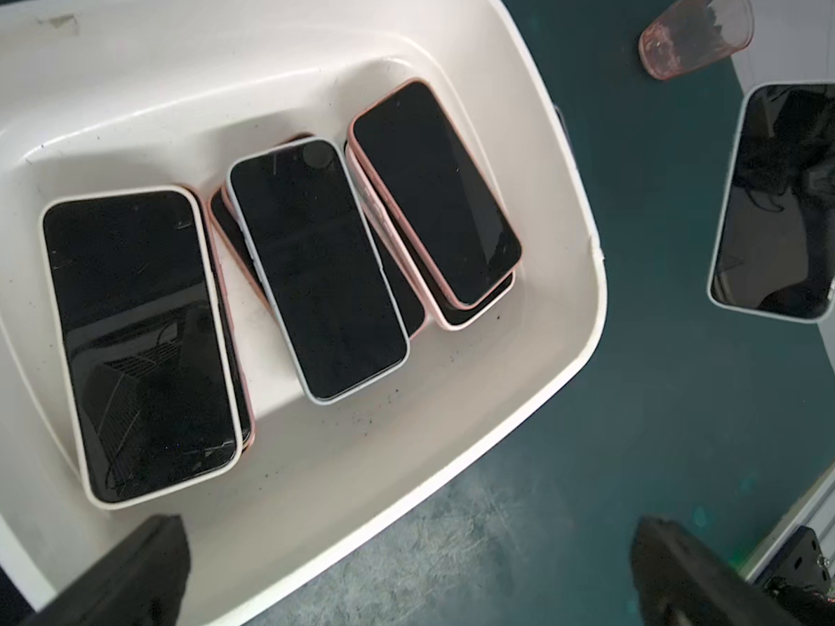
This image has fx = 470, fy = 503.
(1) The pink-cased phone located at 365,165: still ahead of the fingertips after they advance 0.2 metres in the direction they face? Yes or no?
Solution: yes
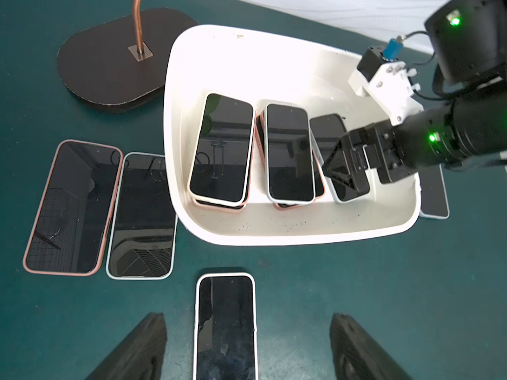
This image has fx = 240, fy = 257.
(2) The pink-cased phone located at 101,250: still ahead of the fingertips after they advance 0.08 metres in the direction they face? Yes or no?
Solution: yes
